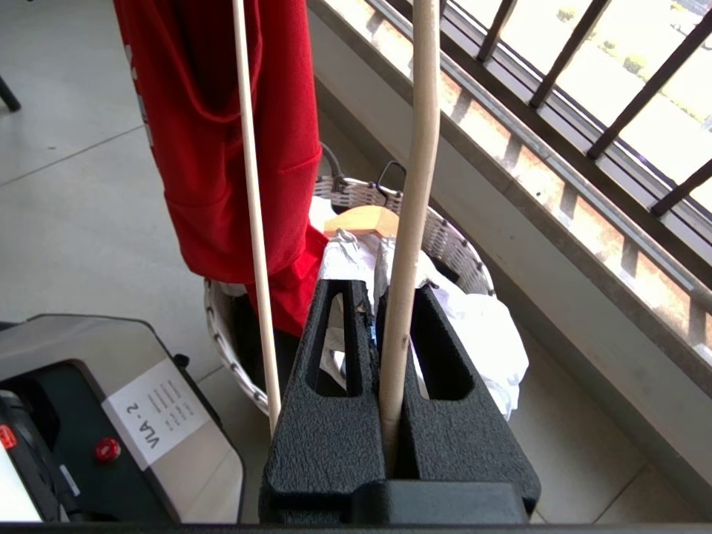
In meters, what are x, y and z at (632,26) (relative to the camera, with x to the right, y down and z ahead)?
(0.394, -0.345, 0.706)

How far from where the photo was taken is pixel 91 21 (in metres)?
1.270

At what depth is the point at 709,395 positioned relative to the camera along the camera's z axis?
75.5 centimetres

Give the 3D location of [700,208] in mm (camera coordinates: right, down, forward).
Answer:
(544, -92, 787)

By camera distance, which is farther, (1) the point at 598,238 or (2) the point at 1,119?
(2) the point at 1,119

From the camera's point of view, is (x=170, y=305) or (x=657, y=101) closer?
(x=657, y=101)

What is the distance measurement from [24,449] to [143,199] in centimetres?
74.6

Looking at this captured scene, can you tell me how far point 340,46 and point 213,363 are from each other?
716mm

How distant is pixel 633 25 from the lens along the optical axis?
70.3 centimetres

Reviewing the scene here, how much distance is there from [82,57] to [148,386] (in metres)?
1.023

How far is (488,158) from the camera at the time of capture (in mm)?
864

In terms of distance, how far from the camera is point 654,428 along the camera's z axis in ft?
2.947

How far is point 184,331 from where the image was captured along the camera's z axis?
36.34 inches

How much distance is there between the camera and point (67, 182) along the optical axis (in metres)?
1.035

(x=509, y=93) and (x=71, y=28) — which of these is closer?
(x=509, y=93)

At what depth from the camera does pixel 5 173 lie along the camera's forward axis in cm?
102.2

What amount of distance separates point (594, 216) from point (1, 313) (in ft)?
3.626

